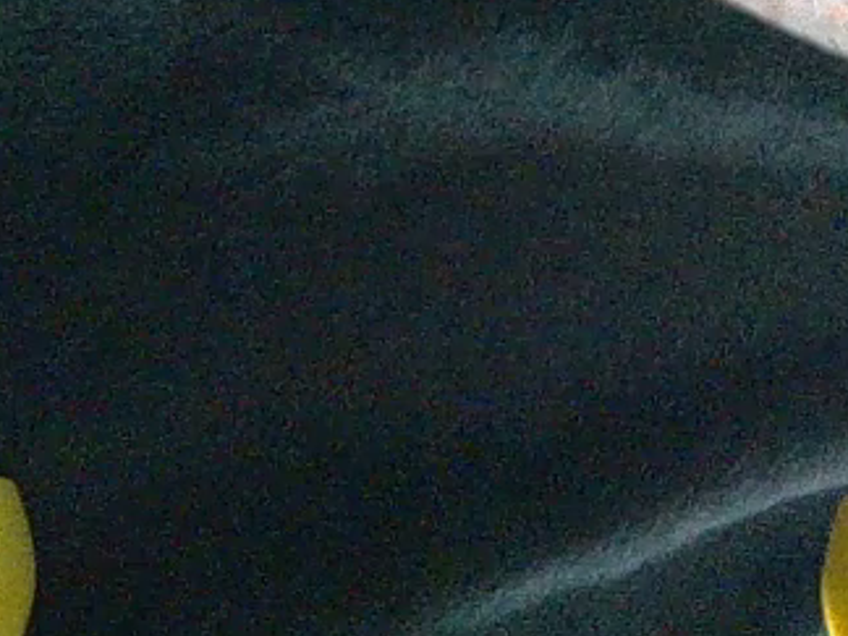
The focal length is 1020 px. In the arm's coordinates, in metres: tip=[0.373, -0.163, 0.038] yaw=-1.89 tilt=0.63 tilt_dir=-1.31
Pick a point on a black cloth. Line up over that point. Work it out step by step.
Black cloth: at (430, 307)
Where the gripper would land: (320, 455)
Error right in the picture ≈ 0.014 m
Error up in the picture ≈ 0.015 m
Picture right, in the arm's axes = (cos(yaw), sin(yaw)) = (cos(-1.89), sin(-1.89)) = (-0.314, -0.949)
Picture up, in the arm's axes = (-sin(yaw), cos(yaw)) = (0.949, -0.314)
Move = error right × picture right + error up × picture up = 0.014 × (-0.314, -0.949) + 0.015 × (0.949, -0.314) = (0.010, -0.018) m
Goal = tip + move = (0.373, -0.163) + (0.010, -0.018) = (0.383, -0.181) m
Length of the move = √(0.010² + (-0.018)²) = 0.021 m
Already lined up (within 0.02 m)? 0.021 ≥ 0.02, so no
